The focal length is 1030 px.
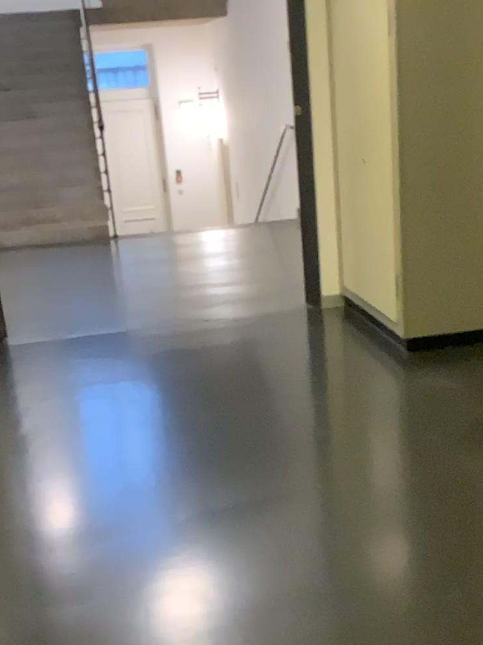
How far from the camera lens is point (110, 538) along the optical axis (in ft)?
11.3

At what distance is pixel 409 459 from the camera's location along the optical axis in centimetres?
391

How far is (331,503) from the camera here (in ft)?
11.7

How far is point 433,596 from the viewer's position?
113 inches

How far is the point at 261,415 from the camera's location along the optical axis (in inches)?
179

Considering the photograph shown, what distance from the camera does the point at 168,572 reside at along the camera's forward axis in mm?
3153
